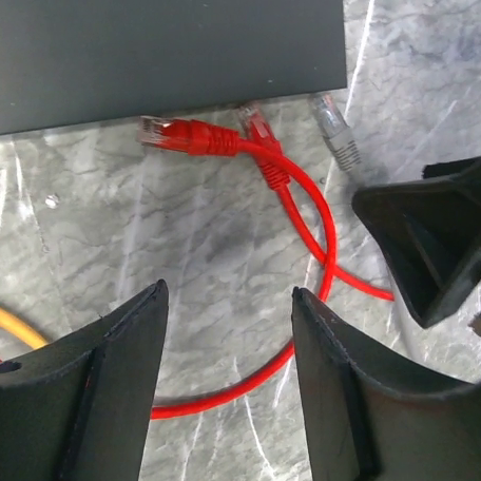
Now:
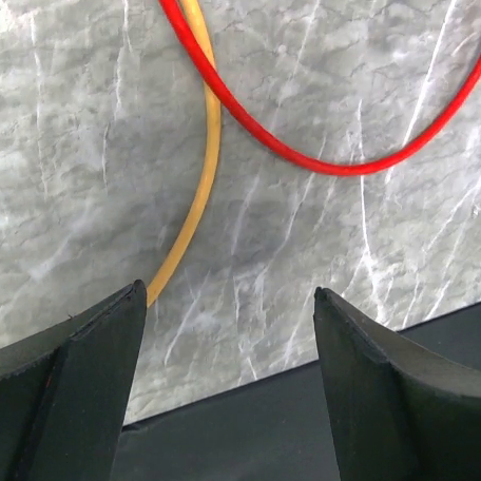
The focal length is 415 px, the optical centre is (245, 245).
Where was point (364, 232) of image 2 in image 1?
[260, 450]
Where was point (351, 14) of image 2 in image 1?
[212, 299]
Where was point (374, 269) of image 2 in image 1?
[277, 474]
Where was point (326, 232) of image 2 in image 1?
[221, 463]
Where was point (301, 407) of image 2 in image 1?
out of view
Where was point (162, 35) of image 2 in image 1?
hidden
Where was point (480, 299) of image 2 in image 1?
hidden
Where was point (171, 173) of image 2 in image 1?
hidden
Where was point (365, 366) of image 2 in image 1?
on the gripper
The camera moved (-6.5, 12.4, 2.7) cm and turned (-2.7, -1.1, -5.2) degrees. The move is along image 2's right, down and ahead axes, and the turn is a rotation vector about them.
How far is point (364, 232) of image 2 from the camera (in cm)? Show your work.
Same point in image 1: (260, 450)
Lens distortion: small
Without the rotation = (260, 450) rotated by (2.7, 1.1, 5.2) degrees = (250, 427)
Parallax in y = 427 - 232 = 195 px
Pixels from centre = 427 - 245 = 182 px
Depth = (focal length · move down - pixels from centre · move ahead) / parallax = (415 · 12.4 - 182 · 2.7) / 195 = (5146 - 491.4) / 195 = 4654.6 / 195 = 23.9 cm
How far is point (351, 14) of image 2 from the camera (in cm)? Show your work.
Same point in image 1: (212, 299)
Lens distortion: small
Without the rotation = (212, 299) rotated by (2.7, 1.1, 5.2) degrees = (216, 276)
Parallax in y = 276 - 14 = 262 px
Pixels from centre = 276 - 245 = 31 px
Depth = (focal length · move down - pixels from centre · move ahead) / parallax = (415 · 12.4 - 31 · 2.7) / 262 = (5146 - 83.7) / 262 = 5062.3 / 262 = 19.3 cm
